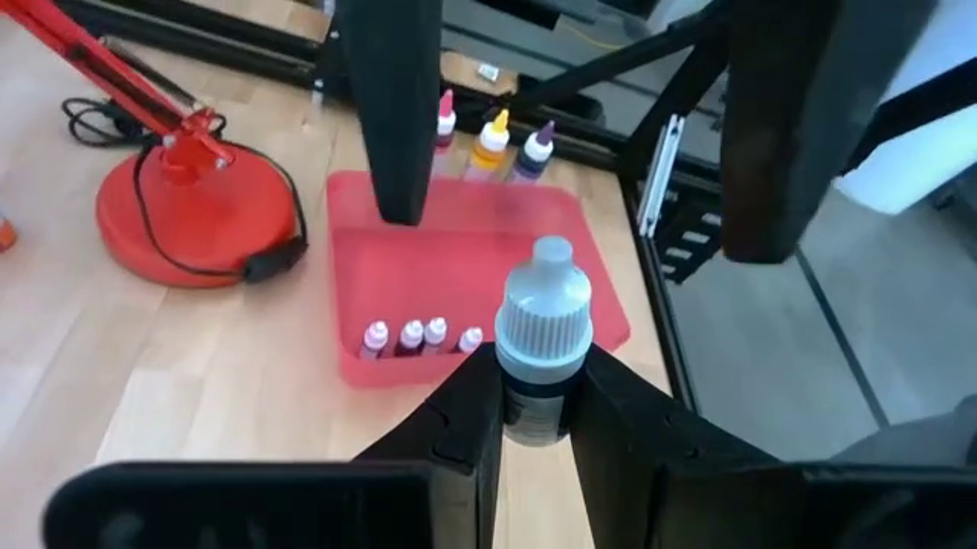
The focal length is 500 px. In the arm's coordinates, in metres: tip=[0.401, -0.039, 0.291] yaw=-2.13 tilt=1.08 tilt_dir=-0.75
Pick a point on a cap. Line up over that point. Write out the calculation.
Cap: pixel (544, 327)
Where the gripper would land: (538, 365)
Error right in the image ≈ -0.012 m
Error up in the image ≈ -0.010 m (as if seen from straight overhead; perspective puts the point's pixel above the landing spot)
Image right, in the arm's axes = (cos(yaw), sin(yaw)) = (cos(-2.13), sin(-2.13)) = (-0.531, -0.848)
Image up, in the arm's axes = (-sin(yaw), cos(yaw)) = (0.848, -0.531)
Move = error right × image right + error up × image up = -0.012 × (-0.531, -0.848) + (-0.010) × (0.848, -0.531) = (-0.002, 0.015) m
Target = tip + move = (0.401, -0.039) + (-0.002, 0.015) = (0.399, -0.024) m
Distance to move = √((-0.002)² + 0.015²) = 0.015 m
Lined up before moving (within 0.02 m)? 0.015 < 0.02, so yes
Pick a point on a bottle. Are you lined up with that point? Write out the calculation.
Bottle: pixel (530, 162)
Where the gripper would land: (538, 365)
Error right in the image ≈ 0.099 m
Error up in the image ≈ 0.369 m
Image right, in the arm's axes = (cos(yaw), sin(yaw)) = (cos(-2.13), sin(-2.13)) = (-0.531, -0.848)
Image up, in the arm's axes = (-sin(yaw), cos(yaw)) = (0.848, -0.531)
Move = error right × image right + error up × image up = 0.099 × (-0.531, -0.848) + 0.369 × (0.848, -0.531) = (0.260, -0.280) m
Target = tip + move = (0.401, -0.039) + (0.260, -0.280) = (0.661, -0.319) m
Distance to move = √(0.260² + (-0.280)²) = 0.382 m
Lined up (within 0.02 m)? 0.382 ≥ 0.02, so no
